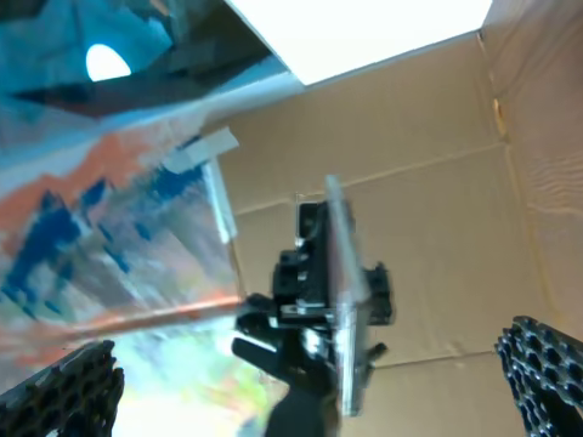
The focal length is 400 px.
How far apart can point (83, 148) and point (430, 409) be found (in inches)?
39.74

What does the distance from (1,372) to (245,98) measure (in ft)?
3.378

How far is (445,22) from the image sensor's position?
706 millimetres

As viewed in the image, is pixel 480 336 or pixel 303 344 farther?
pixel 480 336

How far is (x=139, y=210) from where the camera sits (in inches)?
37.88

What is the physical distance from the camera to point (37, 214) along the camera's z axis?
1032mm

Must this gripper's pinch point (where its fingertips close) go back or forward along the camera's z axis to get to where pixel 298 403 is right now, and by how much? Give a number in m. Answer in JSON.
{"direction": "forward", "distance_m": 0.250}

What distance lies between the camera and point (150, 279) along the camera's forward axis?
96.7 centimetres

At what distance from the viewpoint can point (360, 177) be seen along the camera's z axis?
32.07 inches

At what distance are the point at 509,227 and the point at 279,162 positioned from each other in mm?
475

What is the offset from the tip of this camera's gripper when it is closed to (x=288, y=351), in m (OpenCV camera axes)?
(-0.003, 0.094, 0.286)

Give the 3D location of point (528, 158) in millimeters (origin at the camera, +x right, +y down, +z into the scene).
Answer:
(388, -98, 637)

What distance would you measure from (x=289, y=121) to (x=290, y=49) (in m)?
0.181

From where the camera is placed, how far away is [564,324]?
2.170ft

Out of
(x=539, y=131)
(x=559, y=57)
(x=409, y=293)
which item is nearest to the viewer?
(x=559, y=57)

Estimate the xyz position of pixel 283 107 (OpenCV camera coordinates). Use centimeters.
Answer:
(-1.7, -24.1, 85.5)

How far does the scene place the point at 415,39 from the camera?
2.431 ft

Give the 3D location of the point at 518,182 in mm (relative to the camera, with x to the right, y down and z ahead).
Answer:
(421, -67, 726)

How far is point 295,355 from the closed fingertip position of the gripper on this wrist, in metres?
0.298

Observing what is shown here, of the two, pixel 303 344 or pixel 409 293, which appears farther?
pixel 409 293

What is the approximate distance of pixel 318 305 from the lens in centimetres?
30.2

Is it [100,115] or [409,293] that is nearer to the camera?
[409,293]

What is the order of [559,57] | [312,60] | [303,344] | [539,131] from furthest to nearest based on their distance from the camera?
[312,60] → [539,131] → [559,57] → [303,344]

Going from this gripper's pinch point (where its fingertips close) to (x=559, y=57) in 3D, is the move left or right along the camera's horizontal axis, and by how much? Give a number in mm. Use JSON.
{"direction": "right", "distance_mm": 308}

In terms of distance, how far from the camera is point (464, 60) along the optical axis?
0.745 m

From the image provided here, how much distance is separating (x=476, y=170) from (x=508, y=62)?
20.3cm

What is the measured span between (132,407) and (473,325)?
2.777ft
